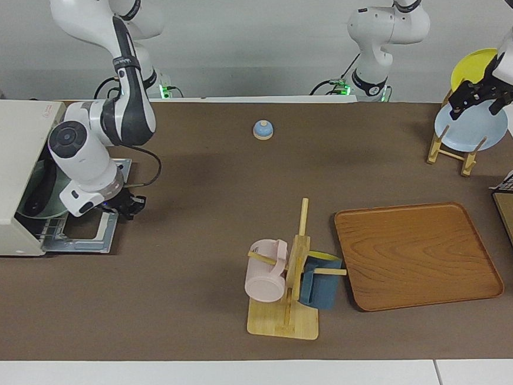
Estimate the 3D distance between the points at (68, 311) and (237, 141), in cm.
64.0
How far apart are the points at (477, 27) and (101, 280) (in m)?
1.941
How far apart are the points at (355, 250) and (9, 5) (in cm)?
172.0
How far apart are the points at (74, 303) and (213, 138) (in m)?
0.588
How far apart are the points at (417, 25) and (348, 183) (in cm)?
52.7
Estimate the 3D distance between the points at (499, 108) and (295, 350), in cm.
67.9
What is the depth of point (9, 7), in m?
1.564
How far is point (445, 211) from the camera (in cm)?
100.3
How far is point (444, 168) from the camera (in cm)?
109.5
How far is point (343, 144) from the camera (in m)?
1.144
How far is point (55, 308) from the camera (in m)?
0.840
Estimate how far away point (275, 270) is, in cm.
67.9
